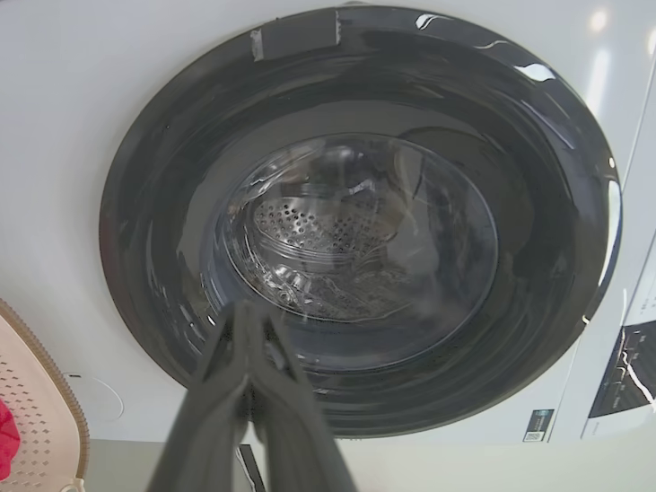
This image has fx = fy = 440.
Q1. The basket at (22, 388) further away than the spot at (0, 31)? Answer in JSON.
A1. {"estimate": true}

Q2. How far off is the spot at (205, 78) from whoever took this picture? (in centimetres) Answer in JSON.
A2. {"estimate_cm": 36.4}

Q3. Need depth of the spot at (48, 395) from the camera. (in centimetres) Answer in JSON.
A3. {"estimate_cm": 51.1}

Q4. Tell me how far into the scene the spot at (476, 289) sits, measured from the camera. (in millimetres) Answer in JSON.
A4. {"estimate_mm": 520}

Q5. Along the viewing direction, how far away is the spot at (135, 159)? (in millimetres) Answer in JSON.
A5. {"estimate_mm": 399}

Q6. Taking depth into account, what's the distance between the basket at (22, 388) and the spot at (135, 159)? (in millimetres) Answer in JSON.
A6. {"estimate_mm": 347}

